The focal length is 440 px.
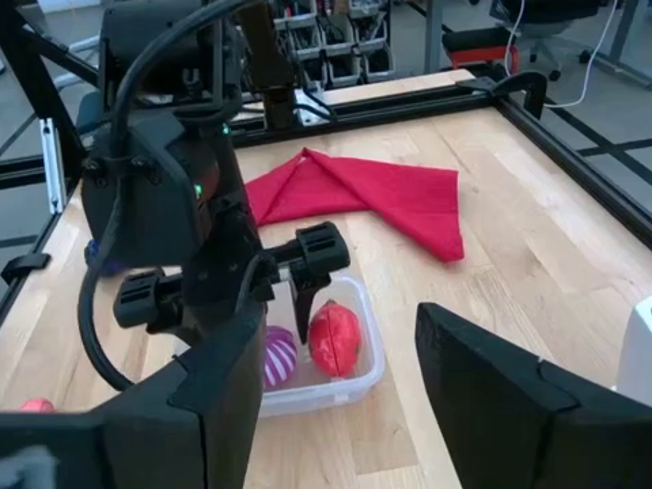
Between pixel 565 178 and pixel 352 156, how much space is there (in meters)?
0.30

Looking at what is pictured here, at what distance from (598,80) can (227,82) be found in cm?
344.6

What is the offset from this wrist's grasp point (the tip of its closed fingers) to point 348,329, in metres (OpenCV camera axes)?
(0.015, 0.054, 0.268)

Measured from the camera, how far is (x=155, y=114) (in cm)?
22.9

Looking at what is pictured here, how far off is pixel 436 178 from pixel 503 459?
0.54 m

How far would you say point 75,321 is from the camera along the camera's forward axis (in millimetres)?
470

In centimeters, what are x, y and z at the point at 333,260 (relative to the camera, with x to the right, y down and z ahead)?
(0.5, 1.2, 32.6)

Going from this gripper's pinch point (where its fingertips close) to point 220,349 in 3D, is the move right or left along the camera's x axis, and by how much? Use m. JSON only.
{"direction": "left", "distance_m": 0.022}

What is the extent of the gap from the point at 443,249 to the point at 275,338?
219 mm

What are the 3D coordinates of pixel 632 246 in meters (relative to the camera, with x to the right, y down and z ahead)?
(0.330, 0.002, 0.488)

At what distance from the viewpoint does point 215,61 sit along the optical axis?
0.24 m

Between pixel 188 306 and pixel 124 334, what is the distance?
224mm

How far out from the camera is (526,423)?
63 mm

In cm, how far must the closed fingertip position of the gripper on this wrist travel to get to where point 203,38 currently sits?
20.6

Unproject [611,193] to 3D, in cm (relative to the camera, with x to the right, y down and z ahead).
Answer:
(33.6, -6.0, 53.2)

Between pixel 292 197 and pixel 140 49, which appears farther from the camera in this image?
pixel 292 197

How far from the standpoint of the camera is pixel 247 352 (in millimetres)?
80

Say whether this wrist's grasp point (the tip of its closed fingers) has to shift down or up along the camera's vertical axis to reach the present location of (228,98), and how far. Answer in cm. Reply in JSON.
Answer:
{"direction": "up", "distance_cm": 10.5}

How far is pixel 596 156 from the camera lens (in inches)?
88.61

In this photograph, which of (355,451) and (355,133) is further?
(355,133)

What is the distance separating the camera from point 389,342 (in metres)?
0.42

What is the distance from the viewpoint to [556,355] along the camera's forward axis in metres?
0.40

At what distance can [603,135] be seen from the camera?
94.97 inches

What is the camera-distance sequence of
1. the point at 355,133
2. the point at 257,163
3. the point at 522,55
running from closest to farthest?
1. the point at 257,163
2. the point at 355,133
3. the point at 522,55

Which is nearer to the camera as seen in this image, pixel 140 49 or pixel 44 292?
pixel 140 49

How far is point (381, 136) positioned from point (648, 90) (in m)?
2.90

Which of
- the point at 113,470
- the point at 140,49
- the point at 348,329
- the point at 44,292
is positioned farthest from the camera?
the point at 44,292
